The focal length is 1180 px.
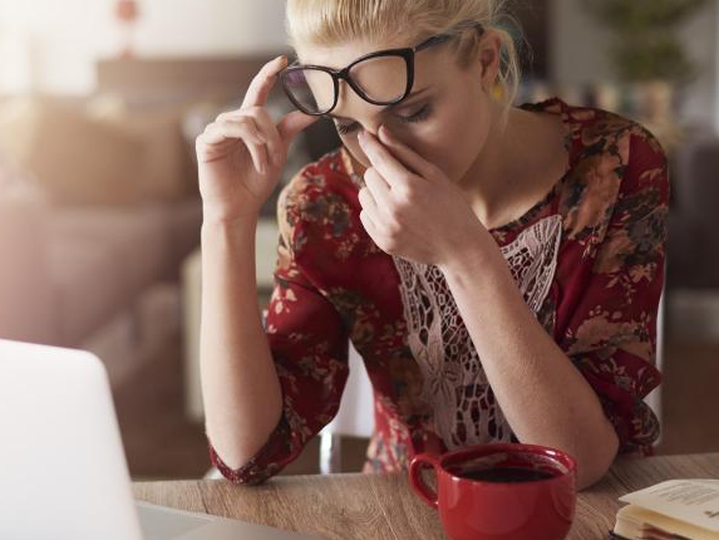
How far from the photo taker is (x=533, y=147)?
1283mm

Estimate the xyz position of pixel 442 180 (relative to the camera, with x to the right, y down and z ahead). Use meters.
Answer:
(0.07, -0.08, 1.07)

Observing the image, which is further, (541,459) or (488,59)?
(488,59)

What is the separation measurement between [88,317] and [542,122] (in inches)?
94.2

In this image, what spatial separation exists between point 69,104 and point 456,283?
4.44 m

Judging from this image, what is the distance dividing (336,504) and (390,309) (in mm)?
345

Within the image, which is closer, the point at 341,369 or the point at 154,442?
the point at 341,369

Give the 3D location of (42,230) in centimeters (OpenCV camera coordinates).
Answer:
(-77, -10, 286)

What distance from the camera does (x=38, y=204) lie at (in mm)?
2790

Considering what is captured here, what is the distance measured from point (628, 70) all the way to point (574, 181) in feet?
18.0

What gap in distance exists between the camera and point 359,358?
1347mm

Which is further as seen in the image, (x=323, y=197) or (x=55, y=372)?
(x=323, y=197)

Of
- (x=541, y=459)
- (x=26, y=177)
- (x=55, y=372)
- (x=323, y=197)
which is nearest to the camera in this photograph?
(x=55, y=372)

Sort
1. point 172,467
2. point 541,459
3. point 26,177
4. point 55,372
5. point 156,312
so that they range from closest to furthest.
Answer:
point 55,372
point 541,459
point 172,467
point 26,177
point 156,312

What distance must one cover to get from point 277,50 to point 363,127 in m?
6.13

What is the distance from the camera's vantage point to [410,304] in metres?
1.28

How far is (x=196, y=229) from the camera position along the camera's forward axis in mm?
4630

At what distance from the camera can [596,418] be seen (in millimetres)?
1082

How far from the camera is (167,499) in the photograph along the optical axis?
3.32 feet

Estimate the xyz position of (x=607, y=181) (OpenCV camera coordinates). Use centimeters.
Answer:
(26, -9, 123)

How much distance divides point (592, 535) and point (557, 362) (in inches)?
8.0

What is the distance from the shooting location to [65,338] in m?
3.20

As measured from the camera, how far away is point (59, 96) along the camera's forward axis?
5282mm
